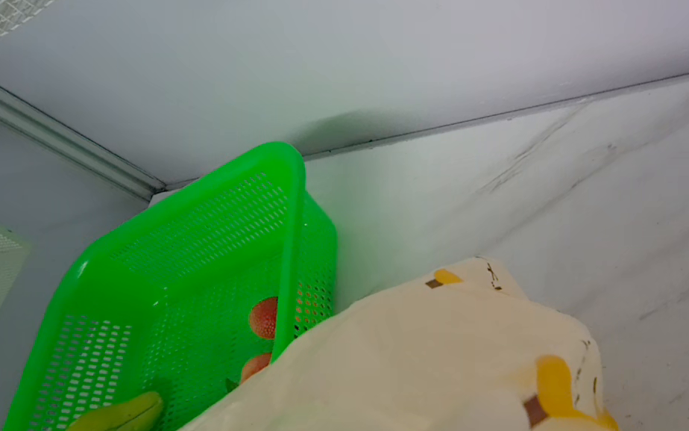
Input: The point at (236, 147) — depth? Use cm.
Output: 73
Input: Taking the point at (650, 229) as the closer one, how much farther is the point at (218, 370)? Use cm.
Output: 25
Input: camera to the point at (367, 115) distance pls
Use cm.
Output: 57
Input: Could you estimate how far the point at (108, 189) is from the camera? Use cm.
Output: 88
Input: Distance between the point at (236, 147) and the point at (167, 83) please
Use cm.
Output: 12
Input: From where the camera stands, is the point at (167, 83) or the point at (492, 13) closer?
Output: point at (492, 13)
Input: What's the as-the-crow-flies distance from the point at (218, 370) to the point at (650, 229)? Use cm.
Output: 45
